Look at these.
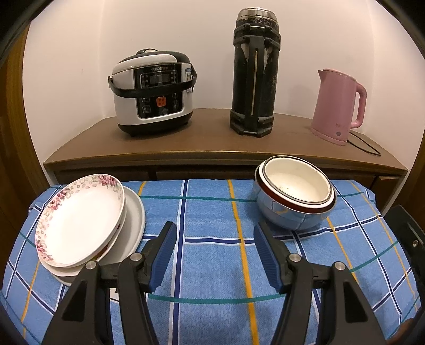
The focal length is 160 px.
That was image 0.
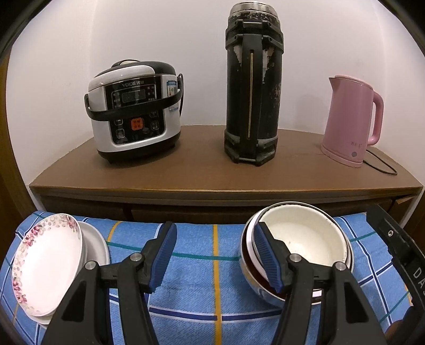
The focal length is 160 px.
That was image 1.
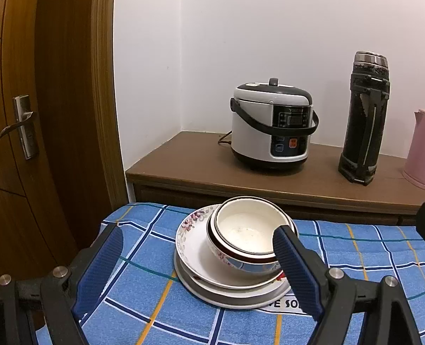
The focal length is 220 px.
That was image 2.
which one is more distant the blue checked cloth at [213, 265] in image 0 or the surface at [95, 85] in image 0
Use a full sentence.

As for the blue checked cloth at [213, 265] in image 0 and the surface at [95, 85] in image 0, the farther away is the surface at [95, 85] in image 0.

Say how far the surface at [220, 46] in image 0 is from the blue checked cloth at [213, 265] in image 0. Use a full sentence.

A straight line from the surface at [220, 46] in image 0 to the blue checked cloth at [213, 265] in image 0 would be 68 centimeters long.

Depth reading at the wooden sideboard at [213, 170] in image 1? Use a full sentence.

From the lens, the wooden sideboard at [213, 170] in image 1 is about 28 centimeters away.

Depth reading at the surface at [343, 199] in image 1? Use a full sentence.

The photo places the surface at [343, 199] in image 1 at a depth of 24 centimeters.

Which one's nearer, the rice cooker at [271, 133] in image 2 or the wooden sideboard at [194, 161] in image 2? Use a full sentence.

From the camera's viewpoint, the closer of the rice cooker at [271, 133] in image 2 and the wooden sideboard at [194, 161] in image 2 is the rice cooker.

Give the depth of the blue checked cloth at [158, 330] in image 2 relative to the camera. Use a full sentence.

Relative to the camera, the blue checked cloth at [158, 330] in image 2 sits at a depth of 21 centimeters.

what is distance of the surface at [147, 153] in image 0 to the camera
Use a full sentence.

The surface at [147, 153] in image 0 sits 29 centimeters from the camera.

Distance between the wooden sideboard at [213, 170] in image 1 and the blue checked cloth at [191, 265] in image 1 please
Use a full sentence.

The estimated distance from the blue checked cloth at [191, 265] in image 1 to the wooden sideboard at [213, 170] in image 1 is 16 centimeters.

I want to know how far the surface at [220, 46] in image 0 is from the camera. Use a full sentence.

The range from the camera to the surface at [220, 46] in image 0 is 46 centimeters.

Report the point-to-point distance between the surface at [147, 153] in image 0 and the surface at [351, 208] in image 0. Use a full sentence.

The distance of the surface at [147, 153] in image 0 from the surface at [351, 208] in image 0 is about 42 centimeters.

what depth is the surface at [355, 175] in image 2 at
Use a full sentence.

Relative to the camera, the surface at [355, 175] in image 2 sits at a depth of 47 centimeters.

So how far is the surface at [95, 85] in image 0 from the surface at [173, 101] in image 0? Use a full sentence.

The Euclidean distance from the surface at [95, 85] in image 0 to the surface at [173, 101] in image 0 measures 49 centimeters.

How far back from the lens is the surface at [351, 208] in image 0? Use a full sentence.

The photo places the surface at [351, 208] in image 0 at a depth of 24 centimeters.

